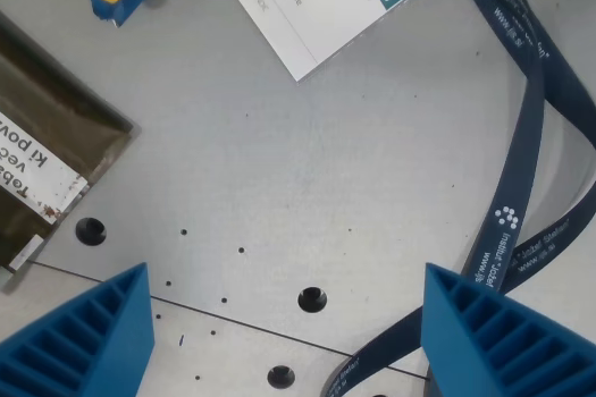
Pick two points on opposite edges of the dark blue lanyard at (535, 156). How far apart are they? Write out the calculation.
Physical size: about 14.0 cm
Opposite edges: (532, 274), (540, 24)
Size in pixels = sqrt((540 - 532)^2 + (274 - 24)^2) = 250 px
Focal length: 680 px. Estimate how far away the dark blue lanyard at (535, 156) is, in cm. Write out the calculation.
Depth = focal length * physical size / size in pixels = 680 * 14.0 / 250 = 38.1 cm
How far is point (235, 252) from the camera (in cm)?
41.4
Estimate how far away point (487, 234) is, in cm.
40.2
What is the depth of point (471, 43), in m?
0.36
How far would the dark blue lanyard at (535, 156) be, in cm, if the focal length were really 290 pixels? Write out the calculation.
Depth = focal length * physical size / size in pixels = 290 * 14.0 / 250 = 16.2 cm
